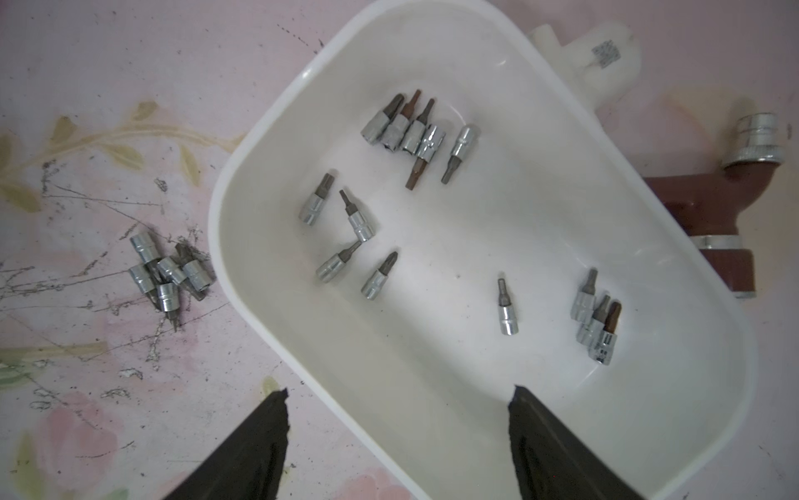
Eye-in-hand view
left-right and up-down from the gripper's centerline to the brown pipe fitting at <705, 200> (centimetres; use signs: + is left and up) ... [-18, +4]
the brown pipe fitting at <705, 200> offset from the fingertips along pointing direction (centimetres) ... 9
